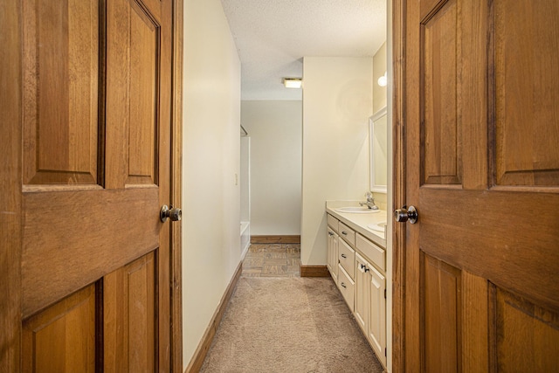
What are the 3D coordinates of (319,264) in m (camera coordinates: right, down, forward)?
(0.45, 0.88, 3.10)

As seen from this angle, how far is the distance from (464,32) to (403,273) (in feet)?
2.64

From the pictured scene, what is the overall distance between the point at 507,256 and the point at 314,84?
112 inches

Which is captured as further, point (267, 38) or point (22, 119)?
point (267, 38)

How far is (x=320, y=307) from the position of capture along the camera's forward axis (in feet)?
7.65

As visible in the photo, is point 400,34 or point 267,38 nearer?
point 400,34

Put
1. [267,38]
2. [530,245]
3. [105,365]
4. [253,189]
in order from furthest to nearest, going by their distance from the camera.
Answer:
[253,189], [267,38], [105,365], [530,245]

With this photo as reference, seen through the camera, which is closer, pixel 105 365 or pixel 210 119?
pixel 105 365

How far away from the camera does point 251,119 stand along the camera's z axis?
15.6 ft

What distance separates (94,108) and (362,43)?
281 centimetres

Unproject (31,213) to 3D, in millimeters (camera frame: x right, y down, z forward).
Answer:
(-401, 44, 441)

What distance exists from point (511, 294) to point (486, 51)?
0.55 m

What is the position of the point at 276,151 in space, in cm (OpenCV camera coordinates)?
(-5, -61, 476)

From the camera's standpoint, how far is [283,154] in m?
4.77

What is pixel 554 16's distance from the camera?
493mm

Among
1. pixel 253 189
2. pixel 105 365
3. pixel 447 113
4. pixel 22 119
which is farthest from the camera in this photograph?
pixel 253 189

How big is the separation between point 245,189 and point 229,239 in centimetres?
225

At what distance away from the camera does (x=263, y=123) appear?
4.75 meters

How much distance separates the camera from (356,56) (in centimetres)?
307

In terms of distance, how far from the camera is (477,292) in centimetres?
66

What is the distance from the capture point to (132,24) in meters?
0.76

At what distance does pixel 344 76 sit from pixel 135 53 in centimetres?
271

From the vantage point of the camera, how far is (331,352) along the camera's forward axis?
172cm
